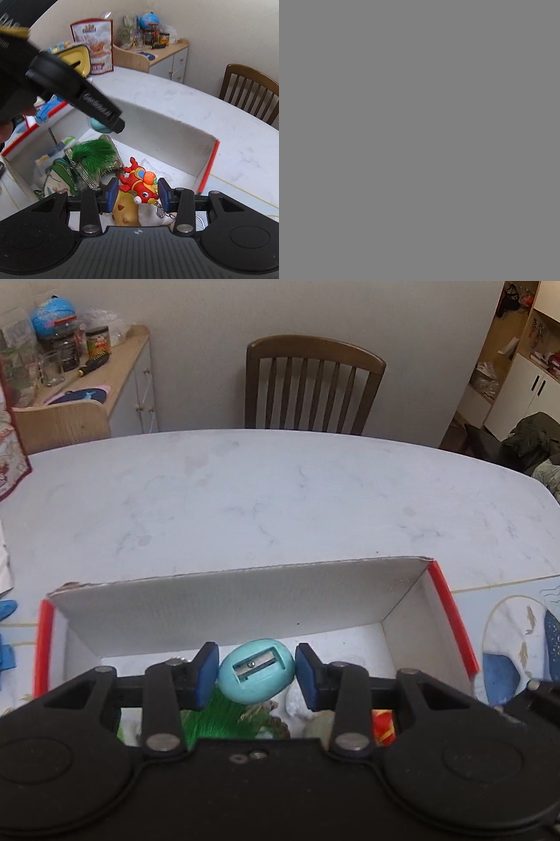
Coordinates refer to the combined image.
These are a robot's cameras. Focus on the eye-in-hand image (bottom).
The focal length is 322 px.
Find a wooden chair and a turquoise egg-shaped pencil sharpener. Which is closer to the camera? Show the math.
Wooden chair: at (314, 389), depth ≈ 92.5 cm
Turquoise egg-shaped pencil sharpener: at (256, 675), depth ≈ 13.6 cm
Compare the depths: 13.6 < 92.5
Closer to the camera: turquoise egg-shaped pencil sharpener
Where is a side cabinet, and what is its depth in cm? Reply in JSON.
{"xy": [124, 369], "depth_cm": 54.5}
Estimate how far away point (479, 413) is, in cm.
198.6
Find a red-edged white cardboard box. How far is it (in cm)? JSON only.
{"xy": [240, 600], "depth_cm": 21.6}
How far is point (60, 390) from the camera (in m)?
0.482
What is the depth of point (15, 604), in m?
0.265
